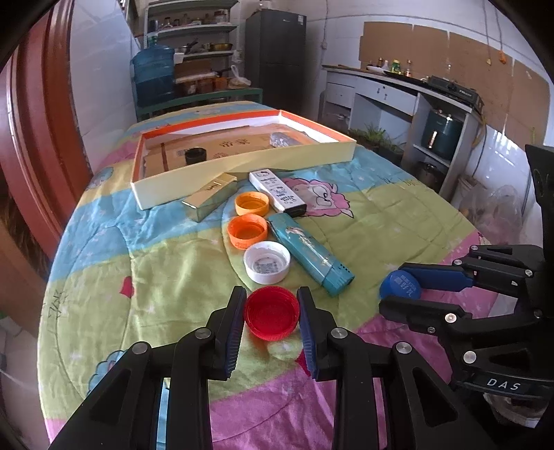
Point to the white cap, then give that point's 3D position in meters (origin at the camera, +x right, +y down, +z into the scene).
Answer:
[267, 262], at (-0.004, 0.018, 0.149)

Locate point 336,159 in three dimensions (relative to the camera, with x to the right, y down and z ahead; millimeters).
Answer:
(91, -112, 282)

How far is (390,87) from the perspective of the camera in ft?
3.03

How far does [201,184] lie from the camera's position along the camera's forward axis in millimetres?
211

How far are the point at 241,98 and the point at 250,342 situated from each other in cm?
248.3

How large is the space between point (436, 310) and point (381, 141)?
152.8 centimetres

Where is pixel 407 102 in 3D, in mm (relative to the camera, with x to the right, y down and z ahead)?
(790, -790, 883)

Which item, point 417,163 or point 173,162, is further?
point 417,163

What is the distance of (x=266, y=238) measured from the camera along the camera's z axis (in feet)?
0.55

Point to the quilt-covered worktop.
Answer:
[166,263]

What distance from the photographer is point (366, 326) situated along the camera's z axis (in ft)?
0.39

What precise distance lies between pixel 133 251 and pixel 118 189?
137 mm

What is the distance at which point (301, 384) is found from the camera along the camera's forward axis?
0.09 m

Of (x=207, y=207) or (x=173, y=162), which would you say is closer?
(x=207, y=207)

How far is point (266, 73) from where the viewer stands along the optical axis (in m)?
1.83

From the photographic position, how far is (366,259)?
0.517 feet

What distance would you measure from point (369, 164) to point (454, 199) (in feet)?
4.05

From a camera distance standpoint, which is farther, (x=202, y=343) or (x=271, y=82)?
(x=271, y=82)

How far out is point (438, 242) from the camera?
175 mm

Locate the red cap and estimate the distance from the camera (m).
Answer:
[272, 317], 0.112 m
